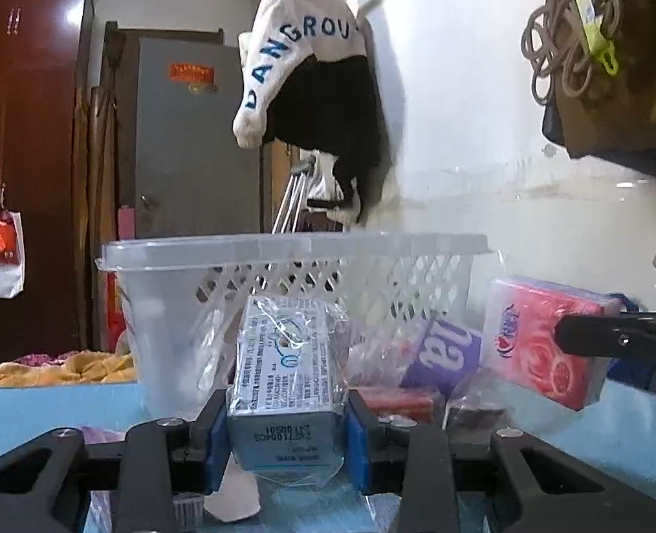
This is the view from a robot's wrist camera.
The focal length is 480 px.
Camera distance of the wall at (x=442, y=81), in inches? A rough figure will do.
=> The wall at (x=442, y=81) sits about 48 in away.
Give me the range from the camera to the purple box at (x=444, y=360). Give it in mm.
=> Roughly 267 mm from the viewpoint.
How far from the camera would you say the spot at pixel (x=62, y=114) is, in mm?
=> It's 2132 mm away.
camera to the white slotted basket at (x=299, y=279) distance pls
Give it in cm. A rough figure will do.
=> Somewhere near 29 cm.
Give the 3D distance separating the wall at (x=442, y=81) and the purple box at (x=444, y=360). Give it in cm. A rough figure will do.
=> Roughly 113 cm.
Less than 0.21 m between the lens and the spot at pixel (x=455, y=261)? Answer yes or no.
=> No.
